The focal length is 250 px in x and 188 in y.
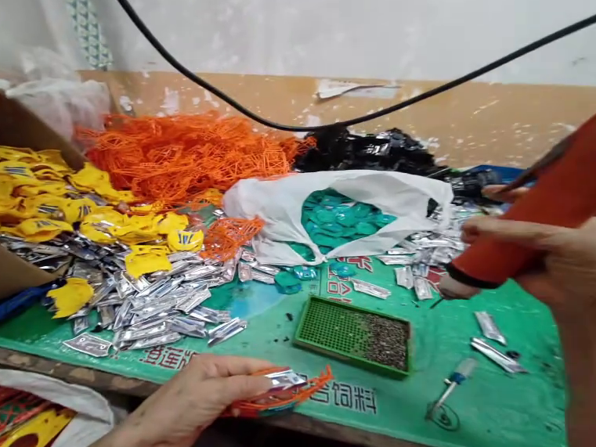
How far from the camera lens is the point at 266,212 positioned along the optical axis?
1.594 feet

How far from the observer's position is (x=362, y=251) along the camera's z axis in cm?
50.9

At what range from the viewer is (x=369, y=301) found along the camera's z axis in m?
0.418

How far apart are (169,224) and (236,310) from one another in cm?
26.3

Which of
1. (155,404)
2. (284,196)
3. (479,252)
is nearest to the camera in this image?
(155,404)

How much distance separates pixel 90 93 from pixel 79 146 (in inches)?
6.34

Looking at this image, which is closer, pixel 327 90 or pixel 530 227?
pixel 530 227

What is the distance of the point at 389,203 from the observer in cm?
58.8

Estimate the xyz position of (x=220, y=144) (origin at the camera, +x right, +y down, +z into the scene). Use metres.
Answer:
(-0.210, -0.280, 0.655)

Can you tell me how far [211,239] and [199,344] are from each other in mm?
246

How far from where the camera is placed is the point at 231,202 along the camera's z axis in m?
0.538

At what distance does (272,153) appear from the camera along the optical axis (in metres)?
0.605

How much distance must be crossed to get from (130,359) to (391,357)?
1.059 ft

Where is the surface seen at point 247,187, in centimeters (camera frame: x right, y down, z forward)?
(-11.4, -10.4, 54.3)

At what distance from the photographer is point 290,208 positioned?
0.489 metres

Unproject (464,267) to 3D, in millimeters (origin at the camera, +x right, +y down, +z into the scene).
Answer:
(148, 53, 254)

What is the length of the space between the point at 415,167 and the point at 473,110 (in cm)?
29.7

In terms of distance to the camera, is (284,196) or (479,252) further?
(284,196)

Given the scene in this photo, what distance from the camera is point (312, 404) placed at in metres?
0.268

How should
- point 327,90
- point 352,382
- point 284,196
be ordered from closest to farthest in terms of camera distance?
1. point 352,382
2. point 284,196
3. point 327,90

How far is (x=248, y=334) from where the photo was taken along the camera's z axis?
0.326m

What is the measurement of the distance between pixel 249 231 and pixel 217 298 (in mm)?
170

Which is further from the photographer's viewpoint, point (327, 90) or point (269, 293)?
point (327, 90)
